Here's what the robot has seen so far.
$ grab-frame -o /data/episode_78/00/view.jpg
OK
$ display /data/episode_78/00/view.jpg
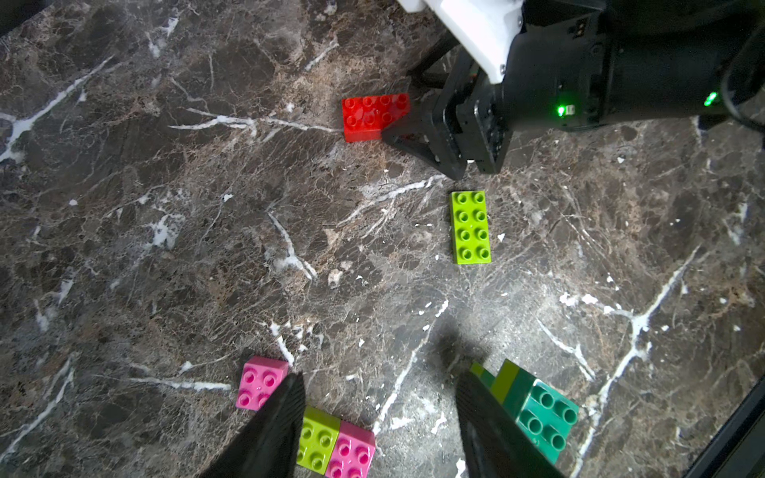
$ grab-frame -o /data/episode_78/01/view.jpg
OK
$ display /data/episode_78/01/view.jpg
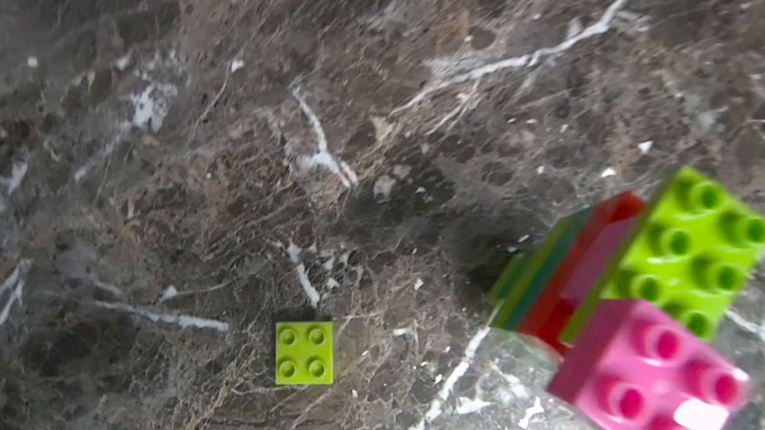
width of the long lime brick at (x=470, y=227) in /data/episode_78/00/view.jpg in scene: 1.4 inches
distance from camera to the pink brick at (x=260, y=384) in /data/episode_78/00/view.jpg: 8.4 inches
